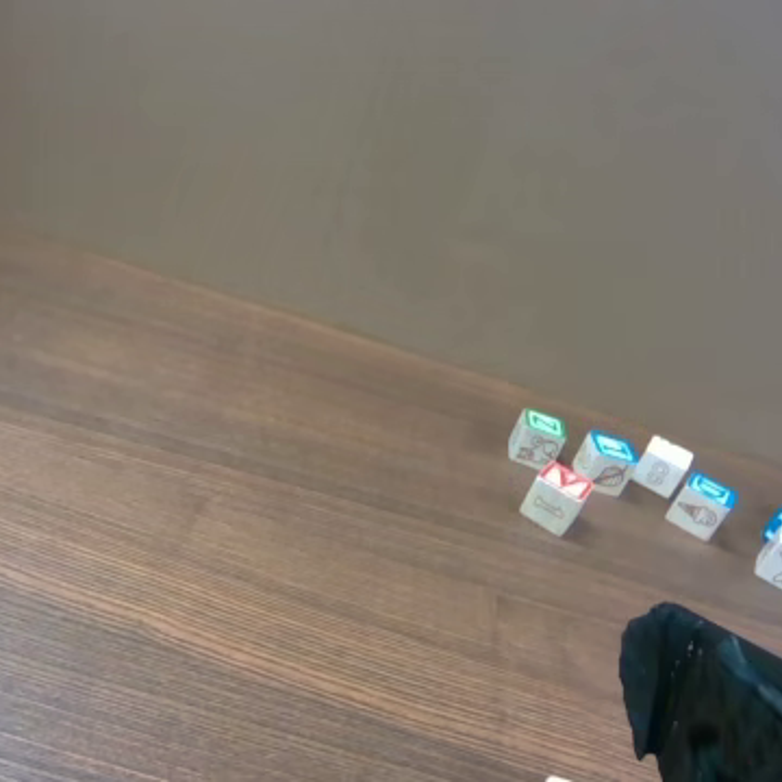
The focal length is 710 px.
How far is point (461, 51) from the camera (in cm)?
51.9
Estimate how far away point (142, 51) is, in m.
0.561
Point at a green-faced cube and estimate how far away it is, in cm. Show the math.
Pixel: (539, 433)
Edges: (526, 466), (547, 416)
Apparent size = √((547 − 526)² + (466 − 416)²) = 54 px
True size ≈ 3.9 cm
Distance = focal length × true size / apparent size = 710 × 3.9 / 54 = 51.3 cm
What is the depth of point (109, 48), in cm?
56.5
